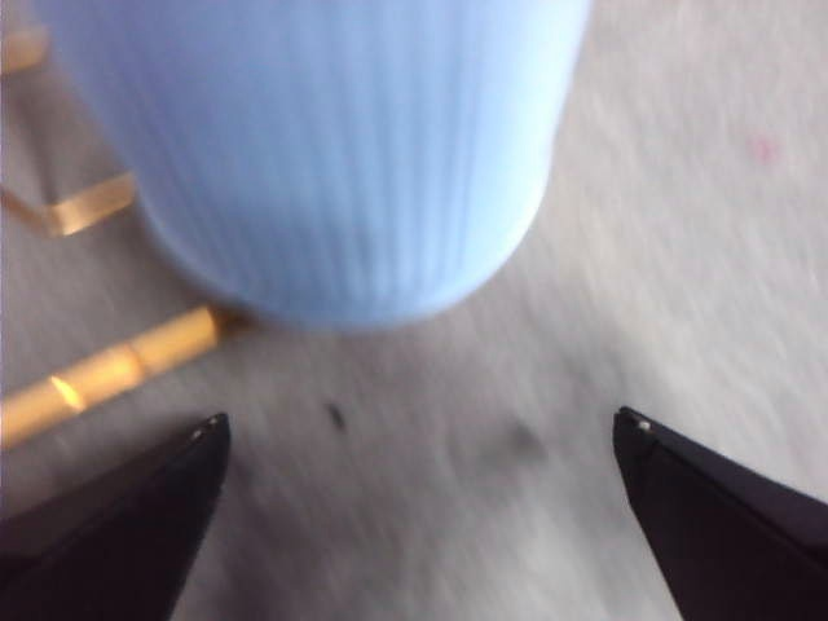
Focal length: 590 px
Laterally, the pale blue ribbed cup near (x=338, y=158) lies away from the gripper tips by 0.01m to the left.
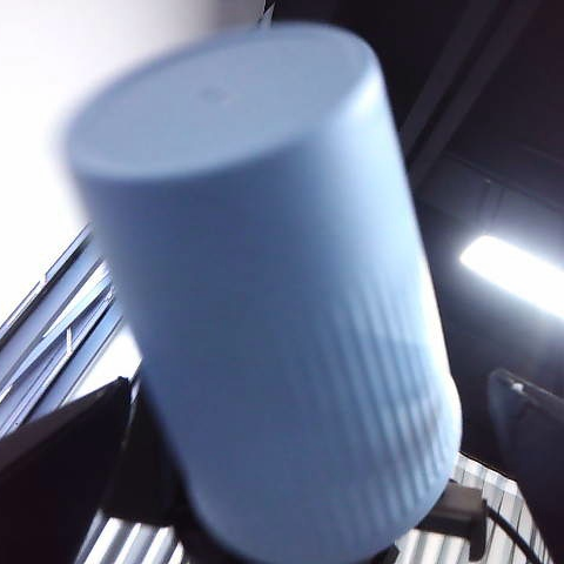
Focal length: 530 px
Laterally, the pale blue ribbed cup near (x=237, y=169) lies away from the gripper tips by 0.01m to the left.
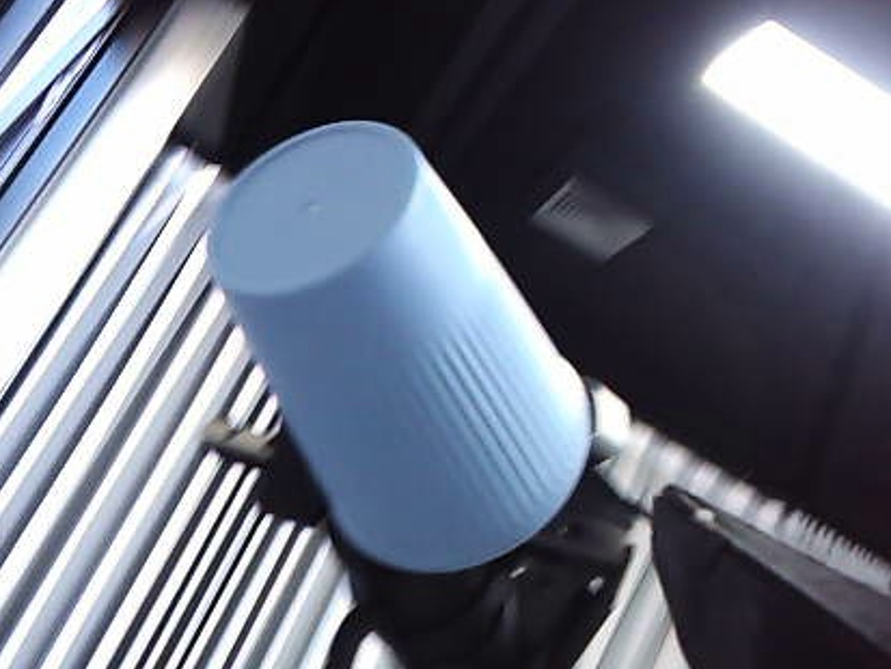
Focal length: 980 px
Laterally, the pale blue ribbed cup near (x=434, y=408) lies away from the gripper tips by 0.03m to the right.
